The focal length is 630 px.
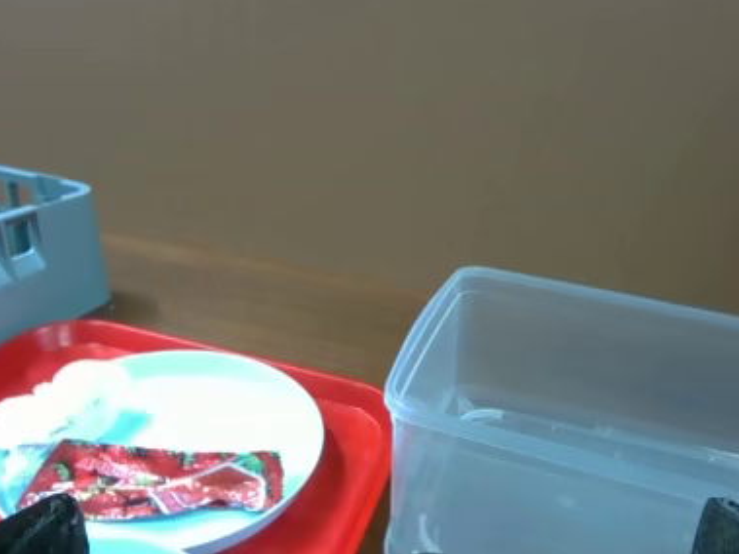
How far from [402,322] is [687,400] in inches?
9.66

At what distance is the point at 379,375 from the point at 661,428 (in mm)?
204

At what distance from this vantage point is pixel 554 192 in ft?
1.88

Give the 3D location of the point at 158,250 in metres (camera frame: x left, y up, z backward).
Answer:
(0.223, 0.028, -0.679)

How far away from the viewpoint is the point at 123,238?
70.0cm

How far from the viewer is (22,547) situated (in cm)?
7.9

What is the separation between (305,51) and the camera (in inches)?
23.28

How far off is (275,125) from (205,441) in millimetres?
343

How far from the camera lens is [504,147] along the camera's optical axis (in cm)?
57.1

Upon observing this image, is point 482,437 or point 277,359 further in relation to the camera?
point 277,359

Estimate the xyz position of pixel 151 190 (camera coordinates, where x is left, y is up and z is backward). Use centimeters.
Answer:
(23.4, 9.3, -69.1)

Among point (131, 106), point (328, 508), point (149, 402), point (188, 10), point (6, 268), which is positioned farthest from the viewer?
point (131, 106)

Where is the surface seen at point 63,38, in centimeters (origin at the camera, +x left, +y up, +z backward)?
(31.0, 24.2, -65.5)

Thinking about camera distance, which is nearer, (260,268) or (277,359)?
(277,359)

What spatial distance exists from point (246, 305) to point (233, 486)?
0.26m

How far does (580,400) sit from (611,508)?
187 millimetres

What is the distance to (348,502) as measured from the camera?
0.36 m

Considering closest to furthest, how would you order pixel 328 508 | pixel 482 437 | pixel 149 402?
1. pixel 482 437
2. pixel 328 508
3. pixel 149 402

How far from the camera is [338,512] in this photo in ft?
1.15

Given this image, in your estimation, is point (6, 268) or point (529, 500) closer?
point (529, 500)

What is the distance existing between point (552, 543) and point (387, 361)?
245 mm

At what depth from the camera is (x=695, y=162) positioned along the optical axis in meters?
0.53

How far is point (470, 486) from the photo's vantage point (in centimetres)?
27.5
